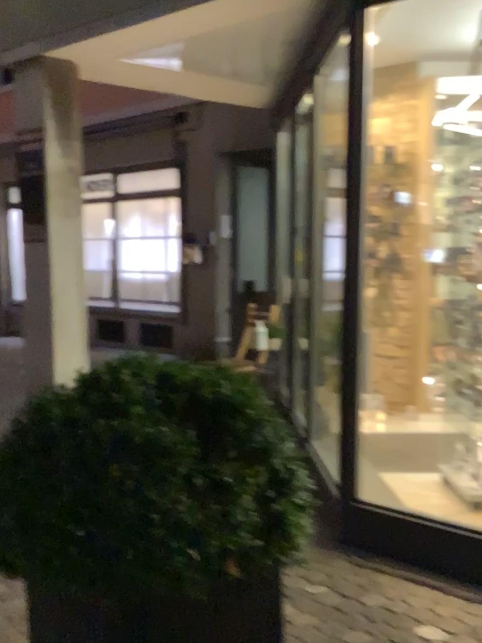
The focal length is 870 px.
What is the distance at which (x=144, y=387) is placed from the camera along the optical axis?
2.05 metres

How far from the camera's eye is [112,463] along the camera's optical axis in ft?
6.08

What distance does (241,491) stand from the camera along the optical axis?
1918 millimetres

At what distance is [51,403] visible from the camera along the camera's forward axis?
79.9 inches

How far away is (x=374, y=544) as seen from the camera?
3.64 m

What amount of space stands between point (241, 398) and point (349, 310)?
1576 mm

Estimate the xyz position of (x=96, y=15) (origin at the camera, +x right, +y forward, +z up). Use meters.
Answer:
(-0.77, 4.66, 1.61)

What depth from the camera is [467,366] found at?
432cm

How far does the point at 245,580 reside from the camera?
2.06 m

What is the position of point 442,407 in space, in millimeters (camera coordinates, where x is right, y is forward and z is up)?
(1042, 4481, -443)

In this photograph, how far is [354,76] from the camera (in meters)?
3.56

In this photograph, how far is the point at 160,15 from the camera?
429 cm

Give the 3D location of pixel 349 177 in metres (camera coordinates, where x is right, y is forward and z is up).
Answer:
(0.45, 3.62, 0.59)

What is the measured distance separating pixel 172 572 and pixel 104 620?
0.24 m

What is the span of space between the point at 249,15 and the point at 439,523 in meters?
2.51
